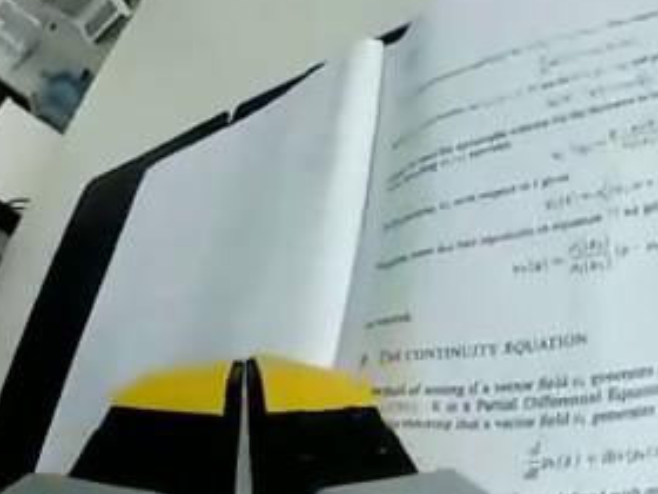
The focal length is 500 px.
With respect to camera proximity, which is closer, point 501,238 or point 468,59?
point 501,238

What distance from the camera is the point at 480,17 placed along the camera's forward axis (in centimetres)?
14.7

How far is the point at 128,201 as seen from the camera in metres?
0.298

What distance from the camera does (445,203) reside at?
12.8 cm

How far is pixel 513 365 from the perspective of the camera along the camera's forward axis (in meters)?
0.099

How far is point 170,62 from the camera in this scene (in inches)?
15.20

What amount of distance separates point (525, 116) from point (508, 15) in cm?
4.2

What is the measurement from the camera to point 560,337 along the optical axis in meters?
0.095

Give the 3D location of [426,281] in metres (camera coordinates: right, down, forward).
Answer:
(0.024, 0.009, 0.122)

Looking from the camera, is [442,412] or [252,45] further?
[252,45]

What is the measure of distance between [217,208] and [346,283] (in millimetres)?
96

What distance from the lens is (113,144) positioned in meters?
0.375

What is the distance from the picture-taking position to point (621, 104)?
0.105m

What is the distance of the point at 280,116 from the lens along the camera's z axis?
0.214 meters

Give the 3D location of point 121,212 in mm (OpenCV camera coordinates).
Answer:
(-131, -19, 295)

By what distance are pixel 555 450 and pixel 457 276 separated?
0.160 ft

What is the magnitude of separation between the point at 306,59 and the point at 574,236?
0.177 metres

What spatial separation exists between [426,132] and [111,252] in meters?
0.211

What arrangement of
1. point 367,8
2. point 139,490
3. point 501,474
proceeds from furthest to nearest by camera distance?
point 367,8 > point 501,474 > point 139,490

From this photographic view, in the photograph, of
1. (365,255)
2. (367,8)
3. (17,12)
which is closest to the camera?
(365,255)

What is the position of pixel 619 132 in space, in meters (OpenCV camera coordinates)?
(0.071, -0.023, 0.103)

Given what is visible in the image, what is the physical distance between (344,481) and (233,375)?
43 millimetres
